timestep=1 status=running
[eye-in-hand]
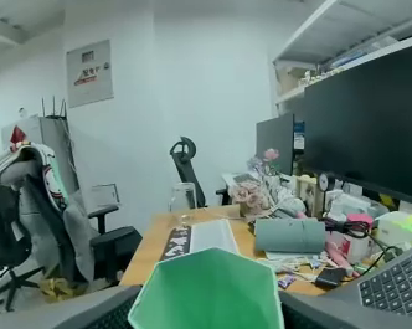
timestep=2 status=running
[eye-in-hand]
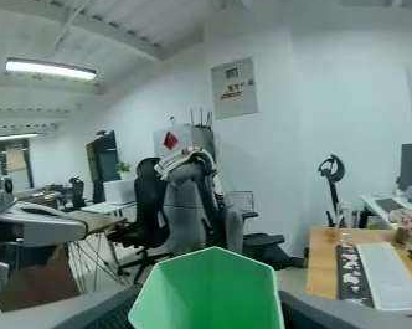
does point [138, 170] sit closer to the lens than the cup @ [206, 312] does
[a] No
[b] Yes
[a] No
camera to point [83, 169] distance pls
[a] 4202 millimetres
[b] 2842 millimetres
[a] 4202 millimetres
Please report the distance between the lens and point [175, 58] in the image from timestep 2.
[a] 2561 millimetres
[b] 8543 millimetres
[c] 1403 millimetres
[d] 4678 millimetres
[a] 2561 millimetres
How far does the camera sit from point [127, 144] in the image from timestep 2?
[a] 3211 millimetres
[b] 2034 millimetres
[a] 3211 millimetres
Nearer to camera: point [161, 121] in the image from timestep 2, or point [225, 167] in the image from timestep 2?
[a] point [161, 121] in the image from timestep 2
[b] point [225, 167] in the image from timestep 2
[b] point [225, 167] in the image from timestep 2
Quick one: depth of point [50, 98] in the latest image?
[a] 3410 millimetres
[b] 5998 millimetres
[a] 3410 millimetres
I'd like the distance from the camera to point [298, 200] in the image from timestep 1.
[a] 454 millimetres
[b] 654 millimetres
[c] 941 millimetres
[b] 654 millimetres
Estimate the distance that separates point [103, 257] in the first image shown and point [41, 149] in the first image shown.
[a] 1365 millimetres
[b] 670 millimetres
[b] 670 millimetres
